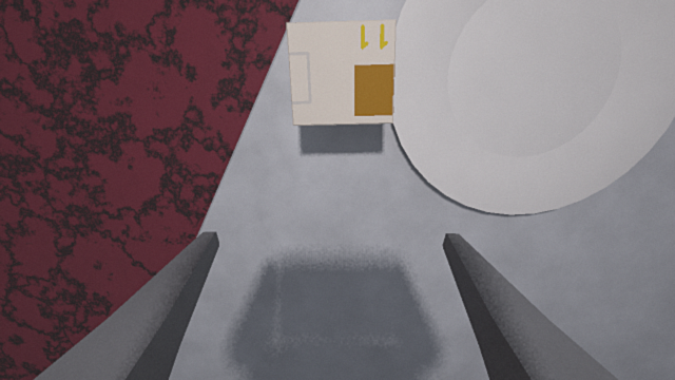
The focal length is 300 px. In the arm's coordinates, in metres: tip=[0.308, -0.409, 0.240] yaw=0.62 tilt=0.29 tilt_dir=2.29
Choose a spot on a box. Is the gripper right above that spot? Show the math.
Box: at (342, 72)
Where the gripper would land: (338, 156)
Offset right in the picture ≈ 0.003 m
Offset up in the picture ≈ 0.069 m
Picture right, in the arm's axes = (cos(yaw), sin(yaw)) = (cos(0.62), sin(0.62)) = (0.814, 0.581)
Picture up, in the arm's axes = (-sin(yaw), cos(yaw)) = (-0.581, 0.814)
Move = offset right * picture right + offset up * picture up = 0.003 * (0.814, 0.581) + 0.069 * (-0.581, 0.814) = (-0.038, 0.058) m
Goal = tip + move = (0.308, -0.409) + (-0.038, 0.058) = (0.270, -0.351) m
Length of the move = sqrt((-0.038)^2 + 0.058^2) = 0.069 m
Lined up (within 0.02 m)? 0.069 >= 0.02, so no
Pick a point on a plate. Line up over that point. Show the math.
Plate: at (532, 95)
Where the gripper would land: (338, 156)
Offset right in the picture ≈ 0.168 m
Offset up in the picture ≈ 0.058 m
Picture right, in the arm's axes = (cos(yaw), sin(yaw)) = (cos(0.62), sin(0.62)) = (0.814, 0.581)
Picture up, in the arm's axes = (-sin(yaw), cos(yaw)) = (-0.581, 0.814)
Move = offset right * picture right + offset up * picture up = 0.168 * (0.814, 0.581) + 0.058 * (-0.581, 0.814) = (0.103, 0.145) m
Goal = tip + move = (0.308, -0.409) + (0.103, 0.145) = (0.411, -0.264) m
Length of the move = sqrt(0.103^2 + 0.145^2) = 0.178 m
Lined up before the move (within 0.02 m)? 0.178 >= 0.02, so no
